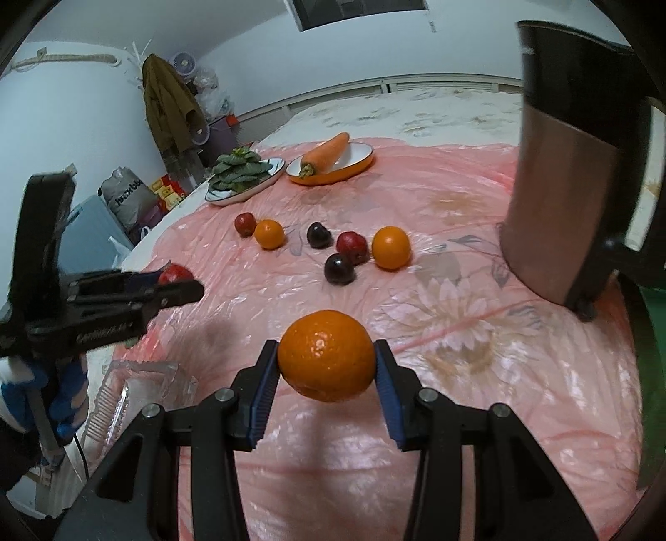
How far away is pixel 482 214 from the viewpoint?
256mm

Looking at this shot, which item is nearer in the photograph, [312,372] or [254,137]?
[312,372]

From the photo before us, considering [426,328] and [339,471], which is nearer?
[339,471]

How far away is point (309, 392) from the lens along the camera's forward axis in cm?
9.9

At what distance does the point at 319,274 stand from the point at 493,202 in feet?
0.79

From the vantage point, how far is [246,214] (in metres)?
0.35

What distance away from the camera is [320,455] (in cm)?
12.9

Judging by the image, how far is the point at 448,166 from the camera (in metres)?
0.34

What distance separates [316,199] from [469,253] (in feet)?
0.76

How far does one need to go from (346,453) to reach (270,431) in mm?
55

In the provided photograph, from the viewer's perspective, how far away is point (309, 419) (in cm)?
14.9

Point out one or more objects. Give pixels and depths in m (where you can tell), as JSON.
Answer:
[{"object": "clear plastic box", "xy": [134, 388]}, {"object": "orange", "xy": [327, 361], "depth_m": 0.094}]

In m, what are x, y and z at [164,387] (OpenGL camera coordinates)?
(-0.142, -0.095, -0.177)

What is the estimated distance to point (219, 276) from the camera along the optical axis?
29.4 centimetres

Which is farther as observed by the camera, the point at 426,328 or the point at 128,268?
the point at 128,268

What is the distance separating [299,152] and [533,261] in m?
0.53

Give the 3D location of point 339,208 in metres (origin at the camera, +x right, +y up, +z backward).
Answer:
(0.018, 0.094, -0.334)

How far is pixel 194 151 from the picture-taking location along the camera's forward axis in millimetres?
1637
